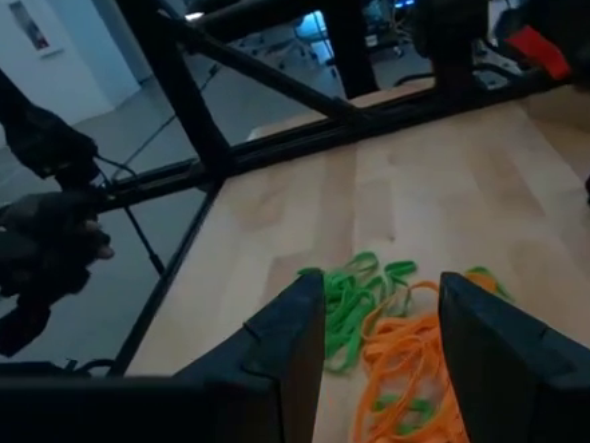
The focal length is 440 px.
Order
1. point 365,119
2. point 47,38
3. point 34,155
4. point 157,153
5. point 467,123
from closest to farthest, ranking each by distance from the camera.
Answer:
point 467,123, point 365,119, point 34,155, point 157,153, point 47,38

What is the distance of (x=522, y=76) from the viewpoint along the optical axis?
530 millimetres

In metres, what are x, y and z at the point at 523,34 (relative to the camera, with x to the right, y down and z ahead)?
(0.162, -0.133, 0.292)

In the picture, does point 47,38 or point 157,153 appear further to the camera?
point 47,38

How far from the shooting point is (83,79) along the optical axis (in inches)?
189.60

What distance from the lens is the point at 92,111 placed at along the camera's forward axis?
5.013 meters

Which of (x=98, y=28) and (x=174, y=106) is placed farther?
(x=98, y=28)

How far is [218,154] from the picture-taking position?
2.155 feet

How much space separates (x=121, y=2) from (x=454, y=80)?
0.429 metres

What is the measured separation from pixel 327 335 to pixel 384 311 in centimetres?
4.8

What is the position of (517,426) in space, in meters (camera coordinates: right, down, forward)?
(0.033, 0.031, 0.062)

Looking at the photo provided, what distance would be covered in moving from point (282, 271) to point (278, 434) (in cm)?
36.5

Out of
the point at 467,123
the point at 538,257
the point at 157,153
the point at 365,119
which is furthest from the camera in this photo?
the point at 157,153

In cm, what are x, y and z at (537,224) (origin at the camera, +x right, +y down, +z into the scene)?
(20.2, 0.2, 34.5)

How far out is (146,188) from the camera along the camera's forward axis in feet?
2.359

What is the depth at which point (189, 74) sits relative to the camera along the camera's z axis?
1.966 feet

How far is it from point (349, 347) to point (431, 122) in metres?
0.373

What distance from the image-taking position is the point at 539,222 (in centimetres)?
34.6

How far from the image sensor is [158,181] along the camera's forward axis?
2.375 feet

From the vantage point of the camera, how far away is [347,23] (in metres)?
0.935

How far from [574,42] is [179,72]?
0.484 meters

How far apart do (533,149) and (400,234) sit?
0.179 meters

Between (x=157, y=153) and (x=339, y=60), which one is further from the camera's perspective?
(x=157, y=153)
